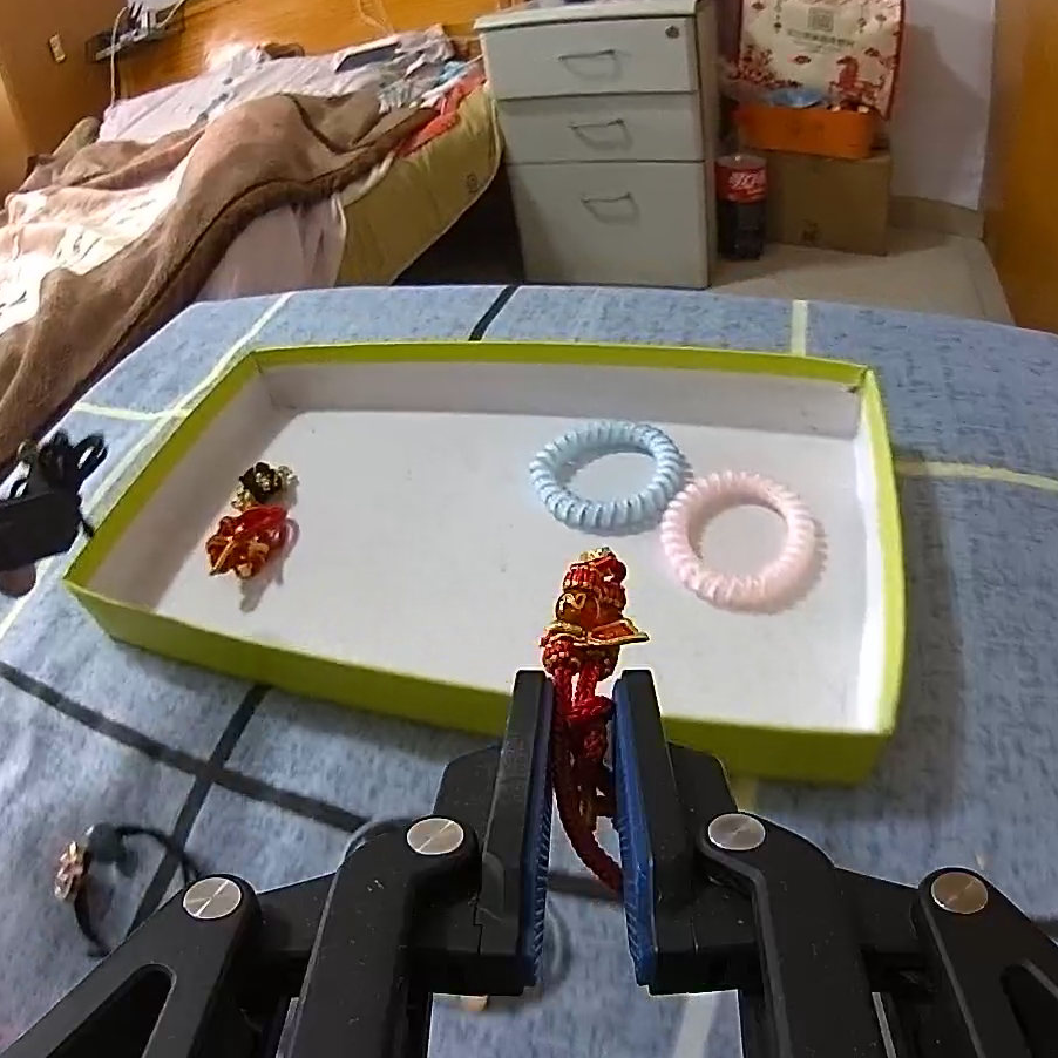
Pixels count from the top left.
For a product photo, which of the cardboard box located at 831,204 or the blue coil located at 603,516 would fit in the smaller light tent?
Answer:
the blue coil
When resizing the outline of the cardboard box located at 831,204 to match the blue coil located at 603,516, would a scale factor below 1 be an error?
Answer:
no
